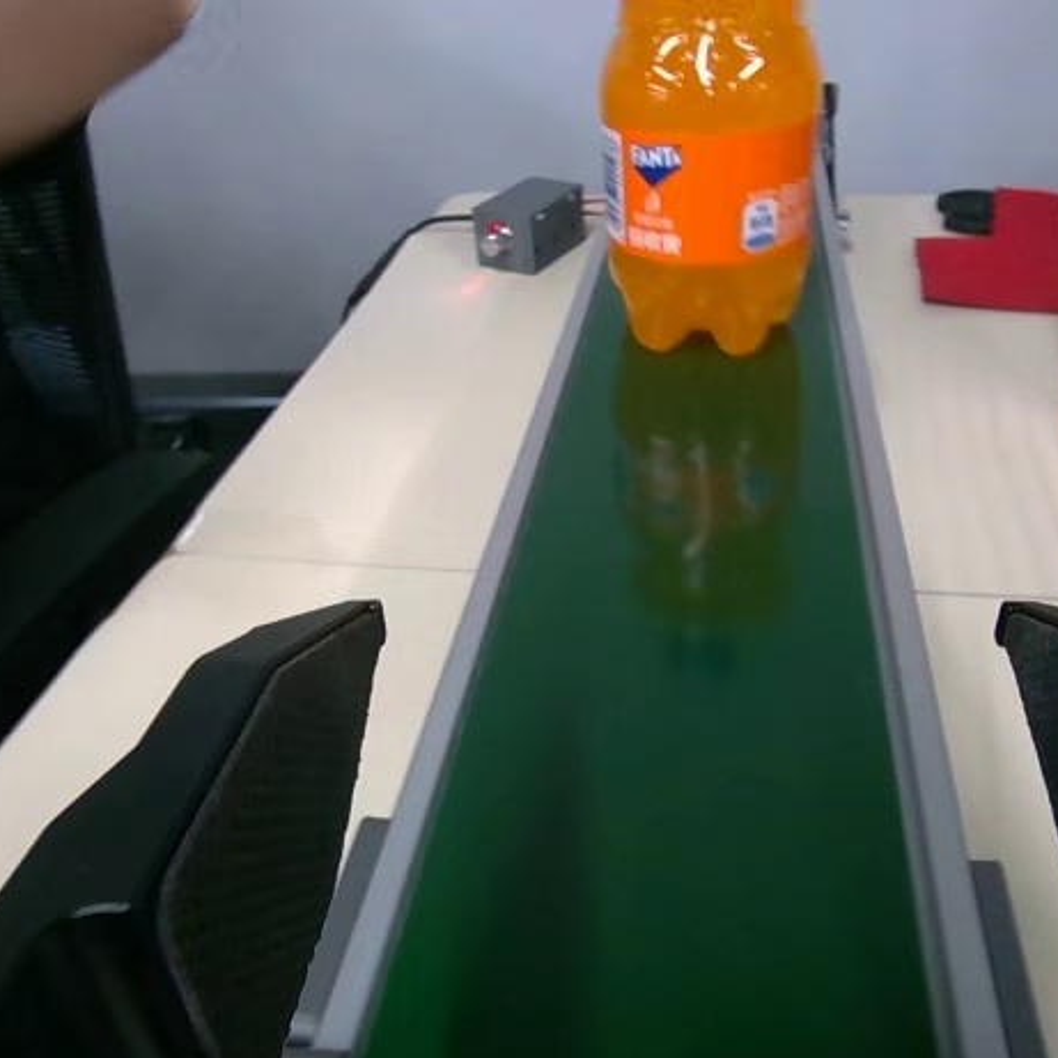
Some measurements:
Planning a pinch grasp: is the small grey box narrower than the 40 mm finger gap?

No

What's the depth to the small grey box? Tell me briefly.

Somewhere near 526 mm.

Where along the depth axis is the bottle, counting from the camera? Tell me briefly.

The camera is 258 mm from the bottle.

How far is the bottle away from the small grey box? Tell me briefly.

Close to 290 mm.

